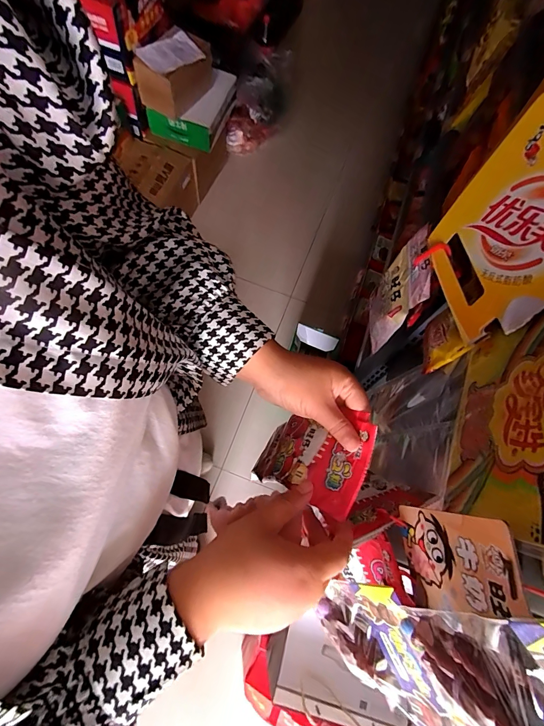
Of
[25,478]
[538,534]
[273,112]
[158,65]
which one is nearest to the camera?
[25,478]

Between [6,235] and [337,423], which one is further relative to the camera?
[337,423]

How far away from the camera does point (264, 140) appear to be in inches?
73.80

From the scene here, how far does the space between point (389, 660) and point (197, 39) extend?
186.1 centimetres

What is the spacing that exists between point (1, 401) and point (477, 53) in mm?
1365

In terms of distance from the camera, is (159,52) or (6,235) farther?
(159,52)

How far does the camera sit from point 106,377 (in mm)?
202

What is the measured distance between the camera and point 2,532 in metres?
0.169

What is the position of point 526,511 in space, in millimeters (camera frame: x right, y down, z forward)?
(163, 95, 221)

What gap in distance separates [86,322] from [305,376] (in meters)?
0.195

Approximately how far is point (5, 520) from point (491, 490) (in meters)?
0.308

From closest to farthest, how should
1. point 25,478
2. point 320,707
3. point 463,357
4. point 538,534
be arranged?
point 25,478 → point 538,534 → point 463,357 → point 320,707

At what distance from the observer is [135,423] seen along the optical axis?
0.232 m

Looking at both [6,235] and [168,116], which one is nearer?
[6,235]

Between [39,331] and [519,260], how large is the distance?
347 millimetres

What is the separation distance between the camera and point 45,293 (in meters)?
0.170

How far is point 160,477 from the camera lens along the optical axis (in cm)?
29.2

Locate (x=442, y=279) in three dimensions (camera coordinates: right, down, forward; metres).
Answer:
(0.187, -0.091, 0.378)

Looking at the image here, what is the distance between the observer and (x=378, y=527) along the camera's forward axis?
0.315 metres

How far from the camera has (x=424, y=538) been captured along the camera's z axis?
273mm

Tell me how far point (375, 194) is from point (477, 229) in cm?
159.3

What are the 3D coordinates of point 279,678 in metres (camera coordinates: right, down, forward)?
(0.015, 0.645, 0.700)

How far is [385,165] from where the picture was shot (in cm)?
177.8
